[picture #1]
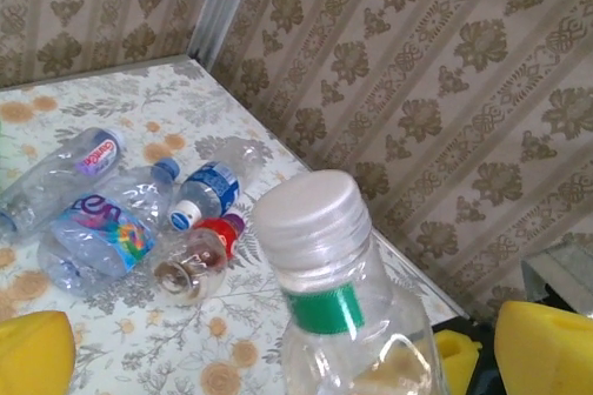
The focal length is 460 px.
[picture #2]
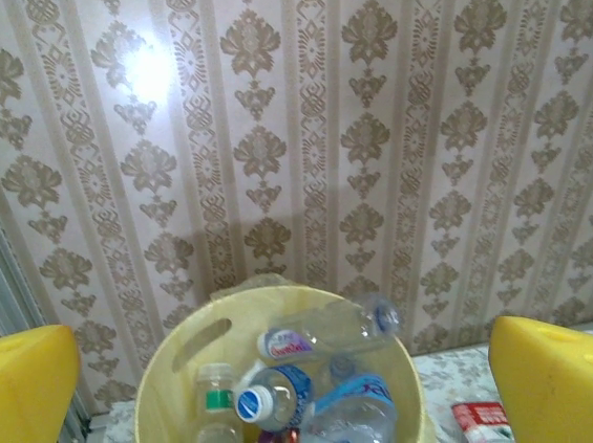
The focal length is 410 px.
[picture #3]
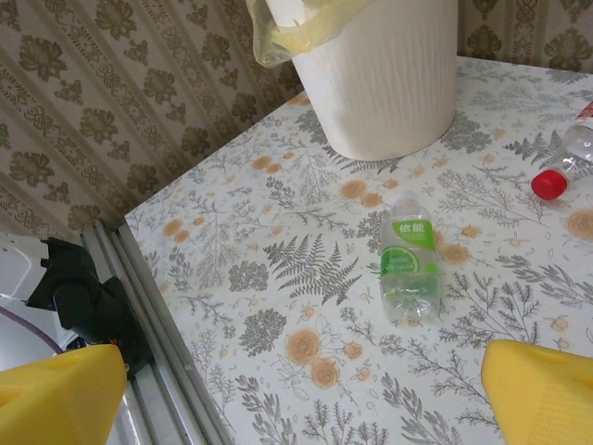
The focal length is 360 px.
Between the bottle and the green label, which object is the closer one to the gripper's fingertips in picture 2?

the bottle

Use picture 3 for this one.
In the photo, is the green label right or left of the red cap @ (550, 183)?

left

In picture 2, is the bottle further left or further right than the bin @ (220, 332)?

right

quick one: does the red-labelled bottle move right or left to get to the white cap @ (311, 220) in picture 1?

right

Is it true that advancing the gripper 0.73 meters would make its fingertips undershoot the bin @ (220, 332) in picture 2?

nope

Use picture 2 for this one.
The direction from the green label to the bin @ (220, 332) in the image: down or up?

up

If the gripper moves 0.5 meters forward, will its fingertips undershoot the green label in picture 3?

nope

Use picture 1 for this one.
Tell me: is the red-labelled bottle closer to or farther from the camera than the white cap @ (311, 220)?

farther

